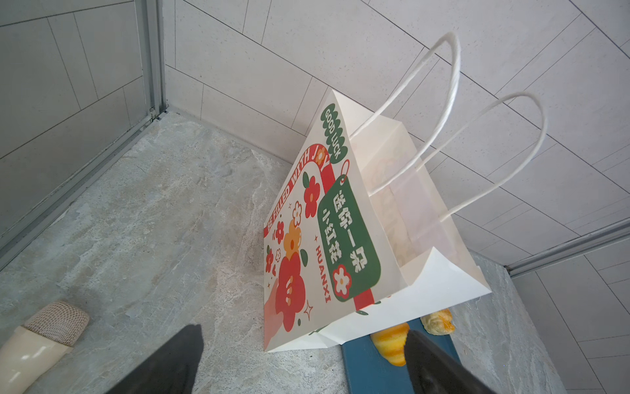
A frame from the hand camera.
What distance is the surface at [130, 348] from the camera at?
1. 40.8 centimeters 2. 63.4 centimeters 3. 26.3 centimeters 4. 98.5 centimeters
3.
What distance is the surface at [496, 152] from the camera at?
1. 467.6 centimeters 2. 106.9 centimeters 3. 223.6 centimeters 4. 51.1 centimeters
4.
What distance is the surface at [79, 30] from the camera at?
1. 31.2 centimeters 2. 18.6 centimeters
1.
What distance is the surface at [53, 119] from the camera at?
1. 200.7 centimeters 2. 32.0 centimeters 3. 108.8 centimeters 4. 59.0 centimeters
2.
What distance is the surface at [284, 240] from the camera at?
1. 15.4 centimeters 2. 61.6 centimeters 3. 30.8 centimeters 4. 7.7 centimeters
3.
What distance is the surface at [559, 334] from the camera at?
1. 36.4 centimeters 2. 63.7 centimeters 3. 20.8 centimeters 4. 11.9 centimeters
2.
